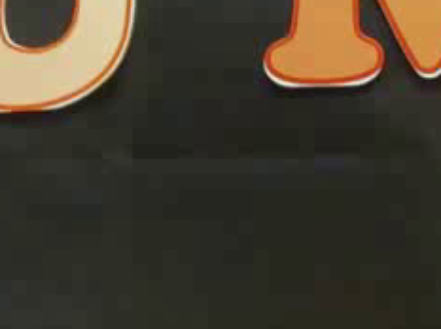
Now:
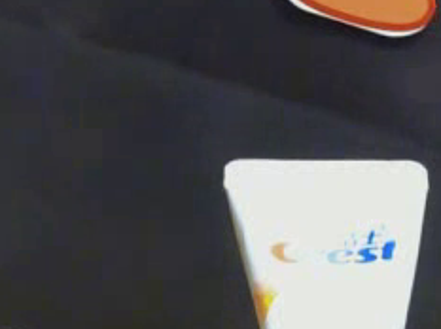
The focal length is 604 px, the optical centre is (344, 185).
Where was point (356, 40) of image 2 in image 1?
[335, 95]
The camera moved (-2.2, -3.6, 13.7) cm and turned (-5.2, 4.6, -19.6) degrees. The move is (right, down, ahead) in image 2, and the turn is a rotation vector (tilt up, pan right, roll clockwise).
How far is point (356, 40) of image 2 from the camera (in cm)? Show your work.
In image 1: (335, 95)
Lens distortion: too large to triangulate
Estimated depth ≈ 46.3 cm
